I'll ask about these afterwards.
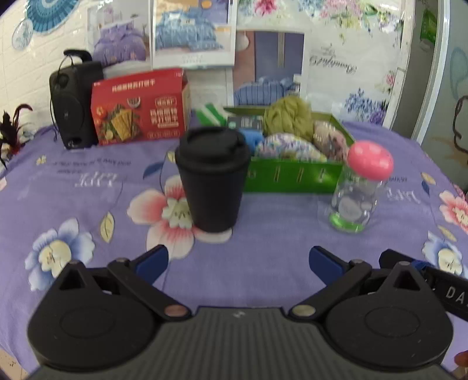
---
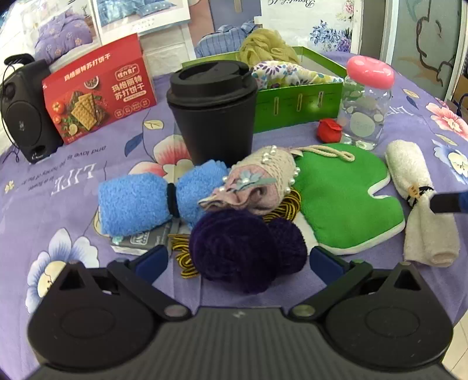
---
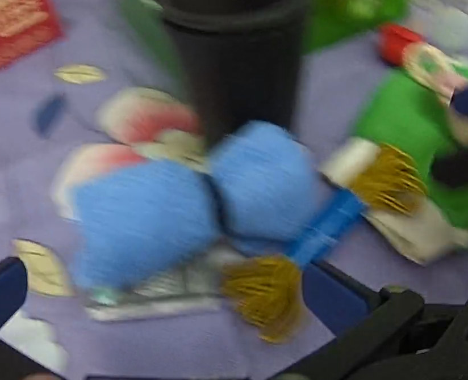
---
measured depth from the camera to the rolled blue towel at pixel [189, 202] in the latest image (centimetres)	18.5
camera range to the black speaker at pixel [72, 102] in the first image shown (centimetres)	36.5
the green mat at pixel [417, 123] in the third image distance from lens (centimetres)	24.9
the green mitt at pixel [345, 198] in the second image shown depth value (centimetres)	19.3
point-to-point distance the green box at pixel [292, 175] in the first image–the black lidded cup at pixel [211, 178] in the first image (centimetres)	15.5
